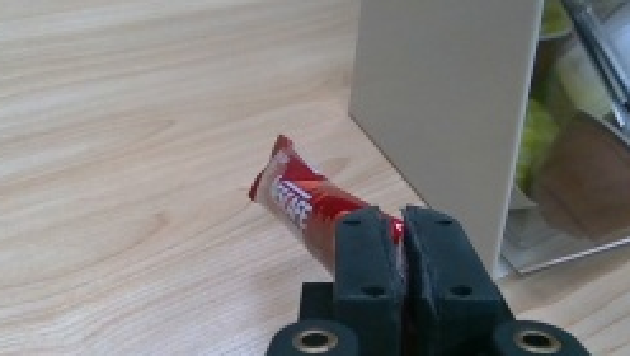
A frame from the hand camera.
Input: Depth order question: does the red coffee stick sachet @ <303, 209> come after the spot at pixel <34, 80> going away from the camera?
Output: No
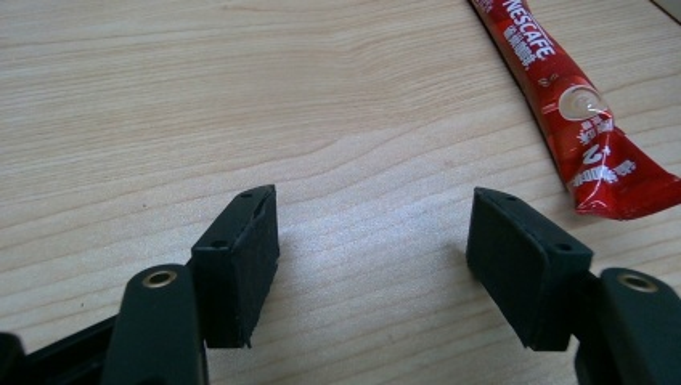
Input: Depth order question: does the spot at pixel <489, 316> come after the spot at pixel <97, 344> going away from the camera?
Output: Yes
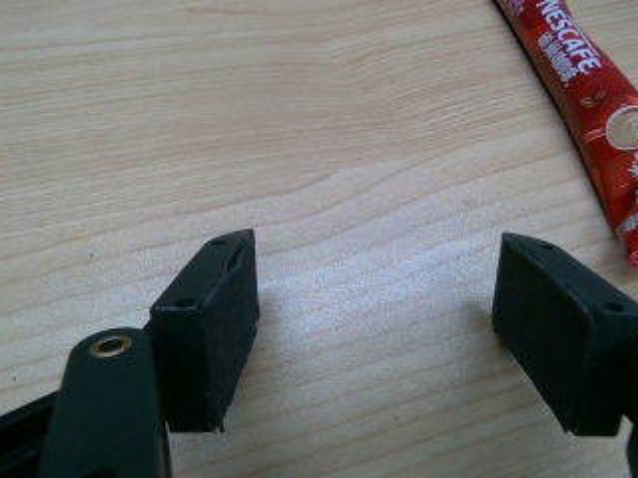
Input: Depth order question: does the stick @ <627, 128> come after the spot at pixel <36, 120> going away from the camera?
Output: No
